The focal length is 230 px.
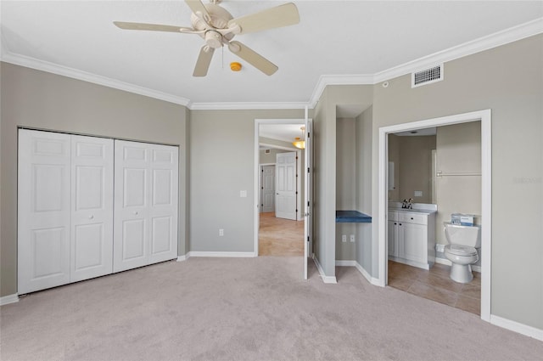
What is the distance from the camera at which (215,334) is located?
1.96 meters

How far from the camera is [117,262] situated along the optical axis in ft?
10.5

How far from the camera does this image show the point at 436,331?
2.00 meters

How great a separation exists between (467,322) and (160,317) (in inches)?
115

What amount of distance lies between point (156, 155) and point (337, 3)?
309cm

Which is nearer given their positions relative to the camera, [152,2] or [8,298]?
[152,2]

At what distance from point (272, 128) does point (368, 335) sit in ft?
16.4

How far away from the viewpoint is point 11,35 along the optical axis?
215cm

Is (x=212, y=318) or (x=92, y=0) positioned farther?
(x=212, y=318)

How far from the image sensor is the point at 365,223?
3.21 meters

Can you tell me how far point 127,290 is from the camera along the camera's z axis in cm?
274

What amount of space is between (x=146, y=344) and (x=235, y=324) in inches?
28.4

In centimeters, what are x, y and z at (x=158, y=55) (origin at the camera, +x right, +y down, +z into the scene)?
(-123, -135, 247)

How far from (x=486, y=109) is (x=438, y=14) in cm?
102

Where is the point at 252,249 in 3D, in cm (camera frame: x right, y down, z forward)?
(-33, 120, 398)

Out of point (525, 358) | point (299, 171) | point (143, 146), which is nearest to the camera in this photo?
point (525, 358)

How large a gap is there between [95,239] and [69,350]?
1567mm

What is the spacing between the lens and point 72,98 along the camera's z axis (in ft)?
9.30

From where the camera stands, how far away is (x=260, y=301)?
2498 millimetres

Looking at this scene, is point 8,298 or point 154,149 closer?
point 8,298

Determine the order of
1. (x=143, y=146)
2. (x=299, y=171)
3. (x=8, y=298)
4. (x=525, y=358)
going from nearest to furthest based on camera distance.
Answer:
(x=525, y=358) → (x=8, y=298) → (x=143, y=146) → (x=299, y=171)

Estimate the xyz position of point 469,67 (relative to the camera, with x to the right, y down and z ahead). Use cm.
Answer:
(196, -112, 225)

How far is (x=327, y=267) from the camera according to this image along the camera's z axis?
9.82ft
